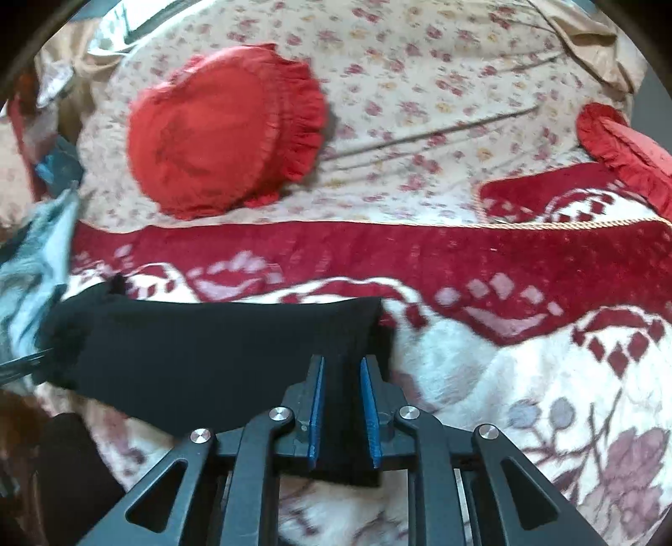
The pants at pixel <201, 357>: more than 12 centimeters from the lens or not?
Yep
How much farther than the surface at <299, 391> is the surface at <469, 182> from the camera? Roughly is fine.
26 centimeters
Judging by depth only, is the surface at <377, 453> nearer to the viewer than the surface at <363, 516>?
Yep
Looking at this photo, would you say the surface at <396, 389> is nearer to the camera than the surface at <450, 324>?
Yep
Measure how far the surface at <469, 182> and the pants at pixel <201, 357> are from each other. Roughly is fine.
43 centimeters
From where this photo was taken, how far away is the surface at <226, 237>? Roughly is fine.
30 centimeters
